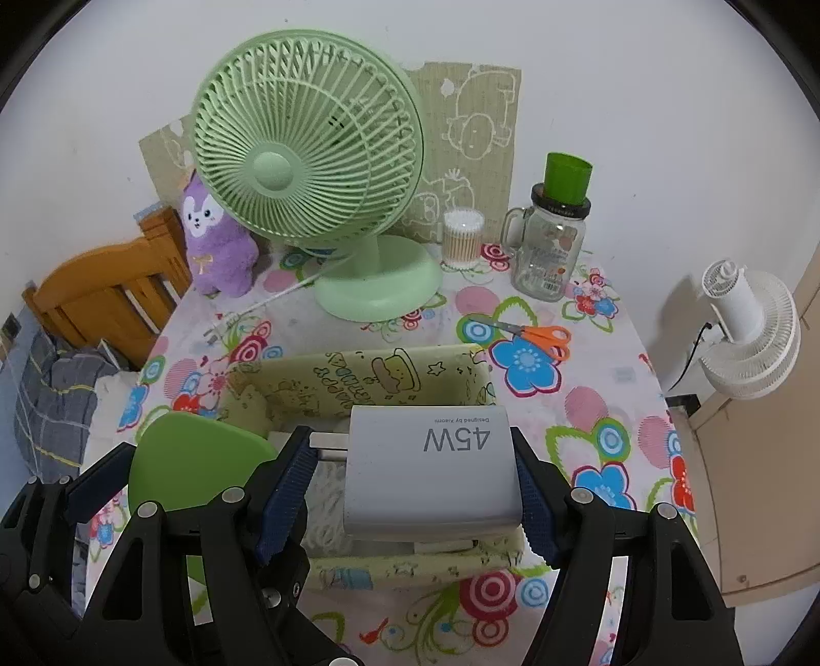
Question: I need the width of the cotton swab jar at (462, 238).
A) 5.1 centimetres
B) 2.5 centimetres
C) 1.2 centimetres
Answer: A

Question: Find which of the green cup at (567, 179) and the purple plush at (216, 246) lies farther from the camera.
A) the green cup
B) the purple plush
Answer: B

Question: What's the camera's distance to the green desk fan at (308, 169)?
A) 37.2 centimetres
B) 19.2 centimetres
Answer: B

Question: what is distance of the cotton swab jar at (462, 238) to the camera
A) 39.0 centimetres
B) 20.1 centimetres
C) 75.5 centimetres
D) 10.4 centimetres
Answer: A

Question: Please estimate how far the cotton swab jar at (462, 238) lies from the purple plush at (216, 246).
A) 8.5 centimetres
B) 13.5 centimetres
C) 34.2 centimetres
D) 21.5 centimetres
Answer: C

